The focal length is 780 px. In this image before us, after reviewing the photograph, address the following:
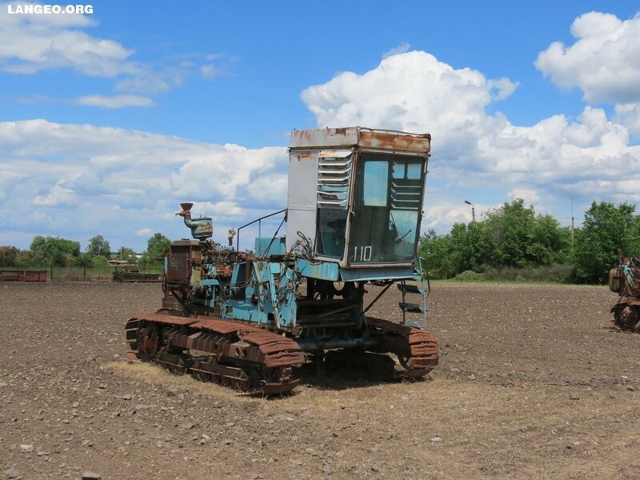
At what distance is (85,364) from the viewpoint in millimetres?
14875

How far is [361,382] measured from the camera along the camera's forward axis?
1387cm

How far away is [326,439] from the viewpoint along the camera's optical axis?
30.8 ft

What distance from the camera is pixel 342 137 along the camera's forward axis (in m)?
12.3

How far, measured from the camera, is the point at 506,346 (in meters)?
18.2

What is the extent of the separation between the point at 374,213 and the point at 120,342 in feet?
28.0

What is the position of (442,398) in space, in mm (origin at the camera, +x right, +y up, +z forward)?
(1882, -2434, 11969)

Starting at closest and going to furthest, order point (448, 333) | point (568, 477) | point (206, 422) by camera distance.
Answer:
point (568, 477) < point (206, 422) < point (448, 333)

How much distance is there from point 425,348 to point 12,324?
1421 cm

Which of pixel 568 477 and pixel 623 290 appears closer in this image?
pixel 568 477

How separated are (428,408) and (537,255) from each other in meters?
62.7

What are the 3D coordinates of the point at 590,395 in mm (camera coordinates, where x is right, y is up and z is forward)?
(4216, -2422, 12156)

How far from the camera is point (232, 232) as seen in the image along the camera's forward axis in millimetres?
14820

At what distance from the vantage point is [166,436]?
30.5 feet

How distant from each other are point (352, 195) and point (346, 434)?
401 centimetres

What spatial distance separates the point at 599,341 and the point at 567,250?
175ft

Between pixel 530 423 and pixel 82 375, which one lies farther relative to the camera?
pixel 82 375

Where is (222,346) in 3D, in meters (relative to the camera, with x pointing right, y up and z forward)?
(-1.57, -1.72, 12.60)

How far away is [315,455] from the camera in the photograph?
8.72 meters

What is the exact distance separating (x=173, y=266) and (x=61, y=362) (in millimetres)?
2805

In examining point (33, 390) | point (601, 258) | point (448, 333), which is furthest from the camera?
point (601, 258)

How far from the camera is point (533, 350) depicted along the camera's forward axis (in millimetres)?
17531

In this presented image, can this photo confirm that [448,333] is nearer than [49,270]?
Yes
